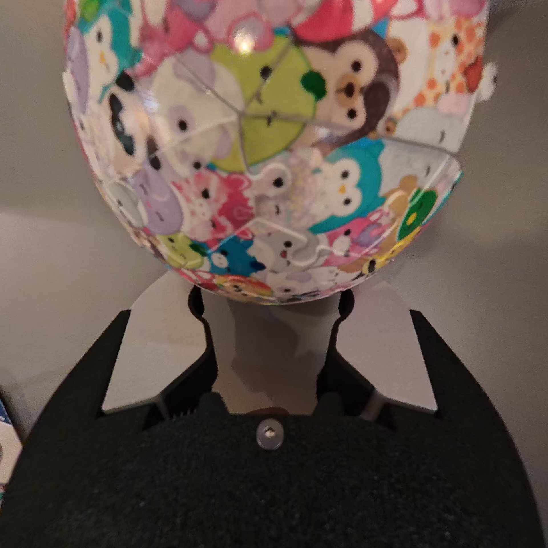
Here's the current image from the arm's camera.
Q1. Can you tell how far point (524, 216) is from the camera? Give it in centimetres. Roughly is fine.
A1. 15 centimetres

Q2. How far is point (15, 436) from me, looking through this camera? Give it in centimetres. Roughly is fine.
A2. 22 centimetres

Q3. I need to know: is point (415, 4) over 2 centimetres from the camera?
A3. yep

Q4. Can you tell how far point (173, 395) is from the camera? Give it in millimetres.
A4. 62 millimetres

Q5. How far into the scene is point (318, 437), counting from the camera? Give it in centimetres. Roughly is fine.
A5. 5 centimetres

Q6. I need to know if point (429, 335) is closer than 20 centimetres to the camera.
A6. yep

